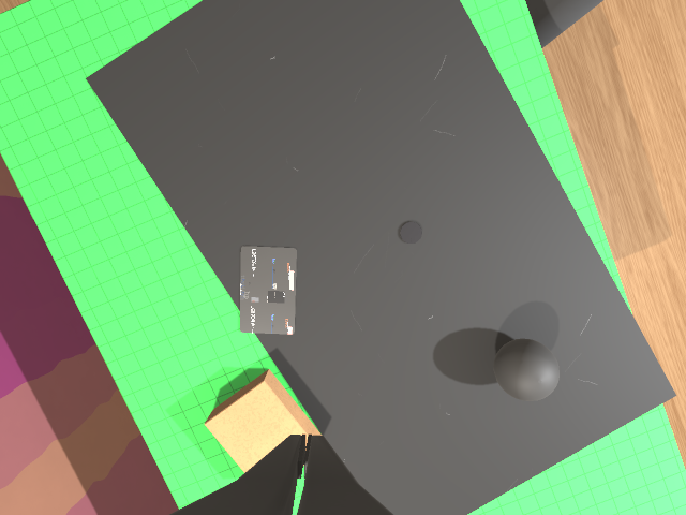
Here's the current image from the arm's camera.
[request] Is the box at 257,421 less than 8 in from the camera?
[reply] No.
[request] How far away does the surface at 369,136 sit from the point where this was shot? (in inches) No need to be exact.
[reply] 16
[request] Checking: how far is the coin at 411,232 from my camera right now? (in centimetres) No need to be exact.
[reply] 41
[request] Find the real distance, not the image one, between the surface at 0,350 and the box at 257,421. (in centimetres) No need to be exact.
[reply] 37
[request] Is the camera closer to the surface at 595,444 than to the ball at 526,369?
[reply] No.
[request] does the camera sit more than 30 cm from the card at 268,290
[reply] Yes.
